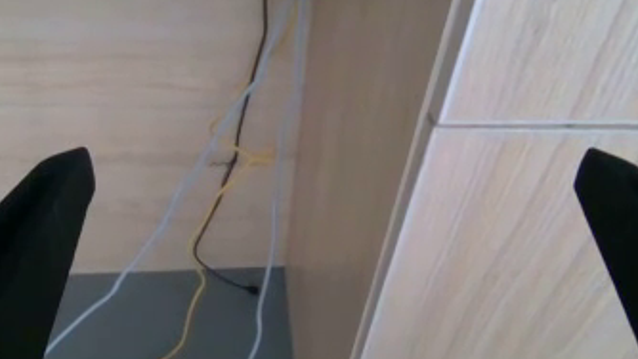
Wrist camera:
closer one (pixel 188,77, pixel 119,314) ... Pixel 188,77.
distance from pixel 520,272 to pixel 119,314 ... 86.8 cm.
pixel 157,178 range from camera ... 109.3 cm.
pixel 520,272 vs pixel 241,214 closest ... Pixel 520,272.
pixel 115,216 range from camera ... 115.2 cm.
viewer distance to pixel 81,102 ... 96.8 cm.
